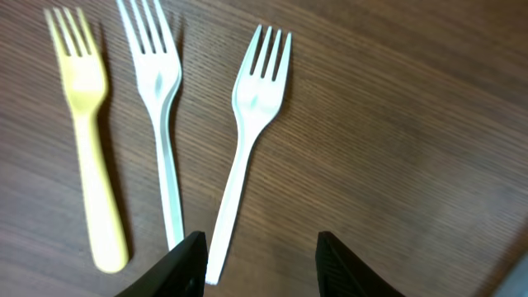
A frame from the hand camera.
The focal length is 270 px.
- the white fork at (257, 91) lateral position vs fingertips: 0.3 centimeters to the left
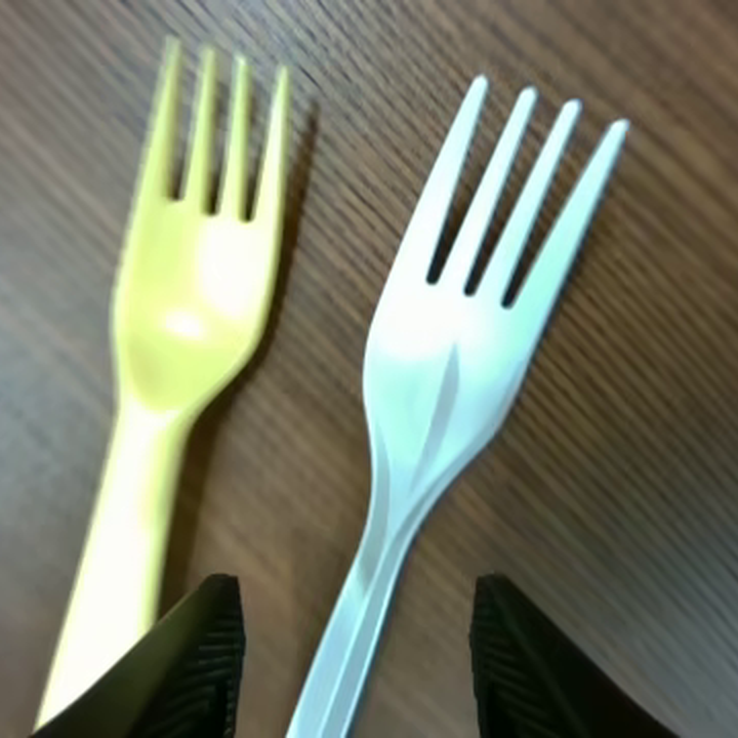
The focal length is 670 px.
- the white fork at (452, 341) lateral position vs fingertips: 1.5 centimeters to the right
